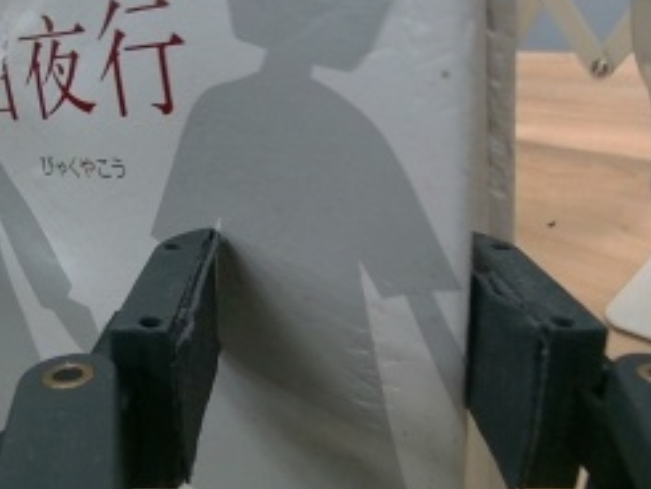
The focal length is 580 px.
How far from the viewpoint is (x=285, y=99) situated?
0.294 feet

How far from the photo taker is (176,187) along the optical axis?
0.350ft

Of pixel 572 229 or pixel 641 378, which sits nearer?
pixel 641 378

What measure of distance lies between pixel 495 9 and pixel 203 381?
66 millimetres

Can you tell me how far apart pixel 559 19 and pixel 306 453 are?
1.029ft

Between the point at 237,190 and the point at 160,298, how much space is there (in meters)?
0.028

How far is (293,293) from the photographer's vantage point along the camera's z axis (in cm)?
9.5

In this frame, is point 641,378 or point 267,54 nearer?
point 641,378

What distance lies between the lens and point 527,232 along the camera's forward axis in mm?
293

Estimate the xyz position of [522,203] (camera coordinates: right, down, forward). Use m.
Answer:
(0.105, -0.022, 0.317)

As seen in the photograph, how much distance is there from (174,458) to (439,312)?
42mm

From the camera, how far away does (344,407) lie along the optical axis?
9.5 centimetres

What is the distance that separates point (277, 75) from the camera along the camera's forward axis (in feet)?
0.293

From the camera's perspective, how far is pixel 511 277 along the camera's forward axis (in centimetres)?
8.3

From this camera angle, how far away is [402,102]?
0.267 feet

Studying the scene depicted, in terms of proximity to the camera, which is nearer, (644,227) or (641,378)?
(641,378)

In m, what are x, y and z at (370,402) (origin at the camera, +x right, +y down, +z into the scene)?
(0.007, 0.025, 0.093)

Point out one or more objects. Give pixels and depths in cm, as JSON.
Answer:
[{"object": "cover", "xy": [306, 187], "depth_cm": 9.1}]
